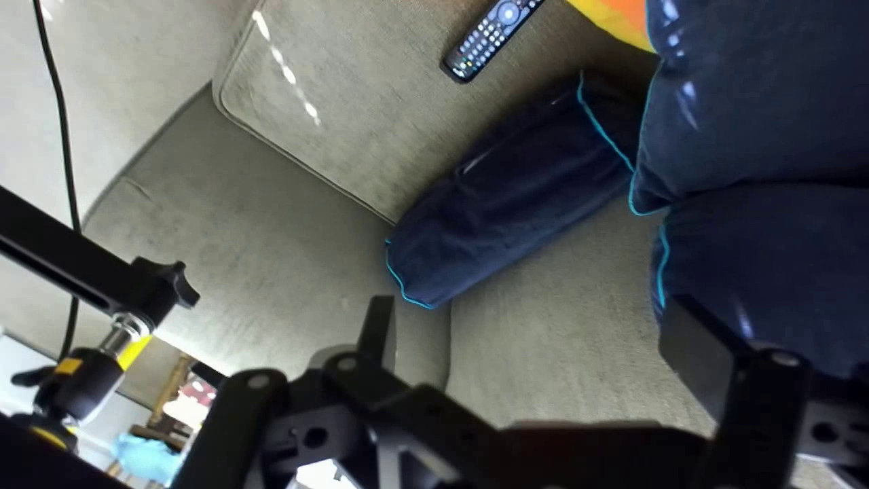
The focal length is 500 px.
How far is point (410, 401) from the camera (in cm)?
9.4
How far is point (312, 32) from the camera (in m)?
0.683
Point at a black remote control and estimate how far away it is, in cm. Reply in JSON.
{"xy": [493, 29], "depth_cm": 63.7}
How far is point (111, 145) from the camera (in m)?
1.431
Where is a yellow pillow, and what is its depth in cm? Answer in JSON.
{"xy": [616, 22], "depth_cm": 56.2}
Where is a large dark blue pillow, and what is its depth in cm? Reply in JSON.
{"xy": [758, 106], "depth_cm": 36.4}
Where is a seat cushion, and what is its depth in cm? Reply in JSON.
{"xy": [212, 204], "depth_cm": 73.4}
